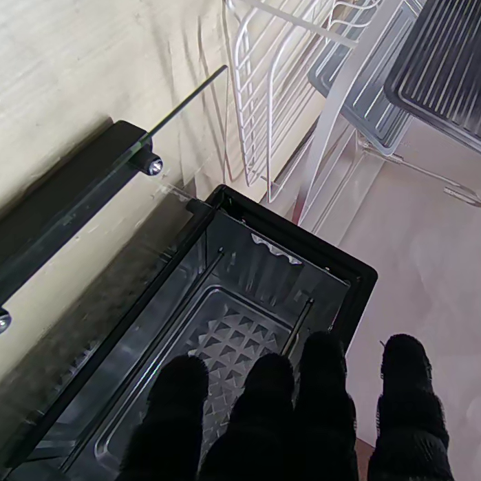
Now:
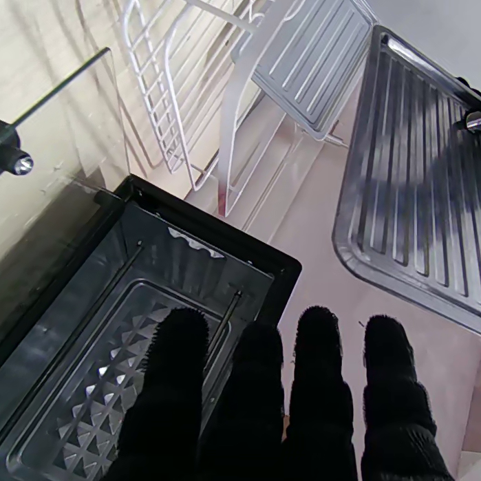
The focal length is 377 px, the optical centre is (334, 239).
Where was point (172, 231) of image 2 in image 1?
[255, 237]
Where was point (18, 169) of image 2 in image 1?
[151, 170]
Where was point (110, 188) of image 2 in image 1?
[201, 197]
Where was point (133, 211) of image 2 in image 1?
[221, 218]
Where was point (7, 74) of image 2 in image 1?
[143, 89]
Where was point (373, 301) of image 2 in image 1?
[438, 316]
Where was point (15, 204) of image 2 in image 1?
[132, 206]
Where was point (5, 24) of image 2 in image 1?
[148, 45]
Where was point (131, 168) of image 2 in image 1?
[219, 180]
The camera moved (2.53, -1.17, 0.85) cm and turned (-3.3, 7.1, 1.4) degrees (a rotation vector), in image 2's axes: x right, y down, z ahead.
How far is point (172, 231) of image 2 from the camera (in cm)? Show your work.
Same point in image 1: (255, 237)
Lens distortion: small
Without the rotation = (255, 237) rotated by (3.3, -7.1, -1.4) degrees = (204, 217)
Disparity in x = 204 − 172 = 32 px
Pixels from centre = 204 − 334 = -130 px
Depth = (focal length × move right − pixels from centre × move ahead) / disparity = (377 × 2.53 − (-130) × 0.85) / 32 = (953.81 − (-110.5)) / 32 = 1064.31 / 32 = 33.3 cm
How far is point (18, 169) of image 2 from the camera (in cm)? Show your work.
Same point in image 1: (151, 170)
Lens distortion: small
Without the rotation = (151, 170) rotated by (3.3, -7.1, -1.4) degrees = (84, 147)
Disparity in x = 84 − 18 = 66 px
Pixels from centre = 84 − 334 = -250 px
Depth = (focal length × move right − pixels from centre × move ahead) / disparity = (377 × 2.53 − (-250) × 0.85) / 66 = (953.81 − (-212.5)) / 66 = 1166.31 / 66 = 17.7 cm
